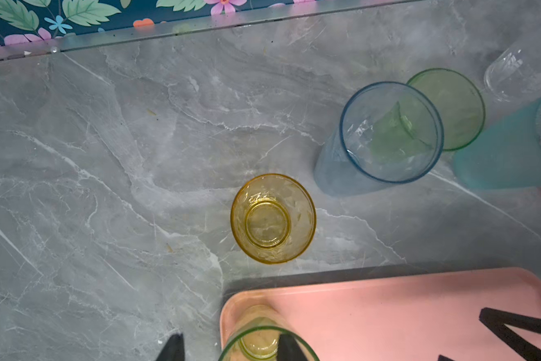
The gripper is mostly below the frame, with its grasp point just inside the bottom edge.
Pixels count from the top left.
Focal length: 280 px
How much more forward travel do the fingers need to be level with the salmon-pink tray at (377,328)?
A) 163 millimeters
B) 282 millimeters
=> A
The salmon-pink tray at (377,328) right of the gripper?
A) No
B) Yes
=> B
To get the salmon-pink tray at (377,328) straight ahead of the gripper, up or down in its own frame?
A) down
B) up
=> A
